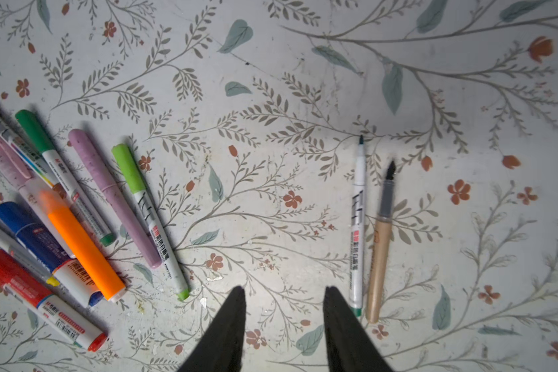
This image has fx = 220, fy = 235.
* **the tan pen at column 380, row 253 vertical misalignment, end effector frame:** down 1.7in
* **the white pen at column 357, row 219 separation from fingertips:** 3.8in
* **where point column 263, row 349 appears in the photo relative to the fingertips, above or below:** below
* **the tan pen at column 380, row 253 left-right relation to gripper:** right
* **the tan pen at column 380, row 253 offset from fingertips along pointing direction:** 2.5in
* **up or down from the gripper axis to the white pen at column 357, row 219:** down
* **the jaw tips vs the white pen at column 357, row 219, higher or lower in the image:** lower
